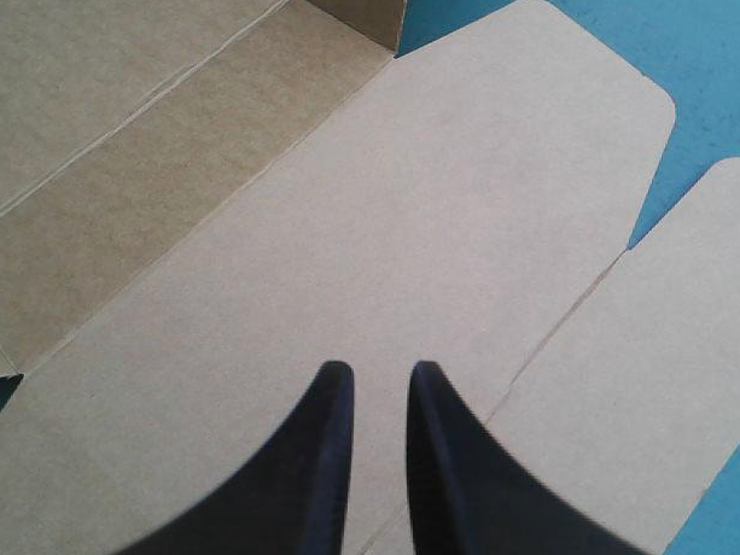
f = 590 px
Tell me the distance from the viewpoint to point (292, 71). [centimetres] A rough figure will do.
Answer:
38 cm
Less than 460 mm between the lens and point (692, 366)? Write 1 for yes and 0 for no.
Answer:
1
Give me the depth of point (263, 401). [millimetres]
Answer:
310 mm
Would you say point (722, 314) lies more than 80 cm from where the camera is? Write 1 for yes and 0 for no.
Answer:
0
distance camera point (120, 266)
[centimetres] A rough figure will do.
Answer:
33 cm
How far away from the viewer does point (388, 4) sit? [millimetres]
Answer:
361 mm
